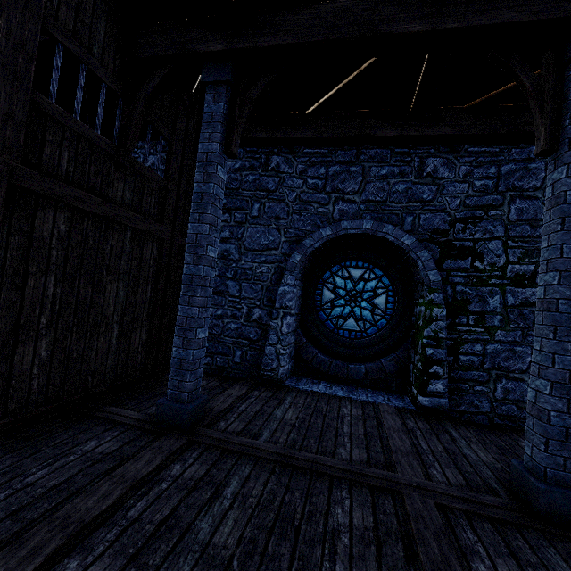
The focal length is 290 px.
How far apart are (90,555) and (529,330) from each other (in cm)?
718

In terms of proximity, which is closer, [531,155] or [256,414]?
[256,414]

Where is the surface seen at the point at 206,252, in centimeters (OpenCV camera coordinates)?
(-115, -49, 418)

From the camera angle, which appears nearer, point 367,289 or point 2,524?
point 2,524

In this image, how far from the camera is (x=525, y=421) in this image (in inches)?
216

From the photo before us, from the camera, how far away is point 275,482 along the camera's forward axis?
3.17 m

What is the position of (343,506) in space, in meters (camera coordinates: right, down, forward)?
(0.60, 2.26, 2.92)

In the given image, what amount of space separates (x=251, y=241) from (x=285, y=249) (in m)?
0.90

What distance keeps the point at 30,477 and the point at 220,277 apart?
4.84 m

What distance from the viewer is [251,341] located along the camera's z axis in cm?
680

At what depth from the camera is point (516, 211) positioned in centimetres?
575

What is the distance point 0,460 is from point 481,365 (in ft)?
24.4

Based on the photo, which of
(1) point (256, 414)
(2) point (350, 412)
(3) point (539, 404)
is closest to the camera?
(3) point (539, 404)

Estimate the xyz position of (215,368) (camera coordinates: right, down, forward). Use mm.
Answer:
(-1707, 2011, 6957)

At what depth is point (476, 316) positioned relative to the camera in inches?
228

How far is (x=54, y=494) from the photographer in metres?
2.64

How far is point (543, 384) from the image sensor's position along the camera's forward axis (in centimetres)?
320

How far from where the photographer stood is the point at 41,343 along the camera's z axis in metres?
3.60

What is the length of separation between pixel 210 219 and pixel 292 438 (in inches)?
135

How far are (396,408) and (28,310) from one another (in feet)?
20.9

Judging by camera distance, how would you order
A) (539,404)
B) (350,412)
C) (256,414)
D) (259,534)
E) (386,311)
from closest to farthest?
(259,534)
(539,404)
(256,414)
(350,412)
(386,311)

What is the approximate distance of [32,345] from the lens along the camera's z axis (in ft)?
11.5

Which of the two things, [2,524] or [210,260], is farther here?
[210,260]
